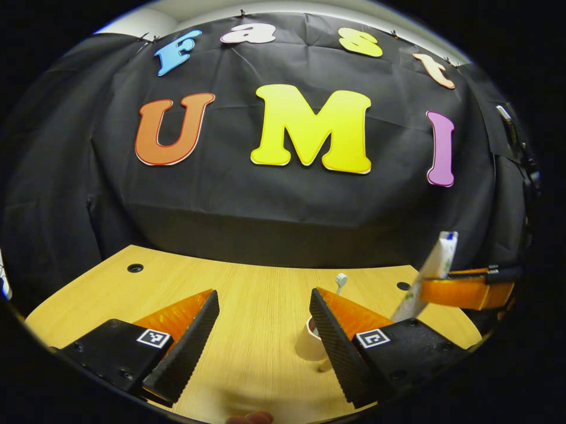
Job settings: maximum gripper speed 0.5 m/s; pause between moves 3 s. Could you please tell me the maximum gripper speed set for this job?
0.5 m/s
What distance is point x=263, y=212 from the camera at? A rough figure will do.
The camera is 21 inches from point x=263, y=212.
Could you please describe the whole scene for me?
A two-fingered gripper with orange and black fingers reaches over a light wooden table, where a cup is partly hidden behind the right finger. Behind the table hangs a black cloth backdrop with colourful letters reading "Fast UMI". The view is rounded, with dark corners, as if through a fisheye lens.
What's the distance to point x=212, y=354 from the camera position? A rough figure will do.
Roughly 9 inches.
Estimate depth: the light wooden desktop near x=259, y=294. A rough figure will do.
Estimated at 17 inches.
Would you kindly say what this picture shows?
It shows a gripper's two fingers above a wooden table, in front of a black curtain decorated with colourful letters.
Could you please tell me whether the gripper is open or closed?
It is open.
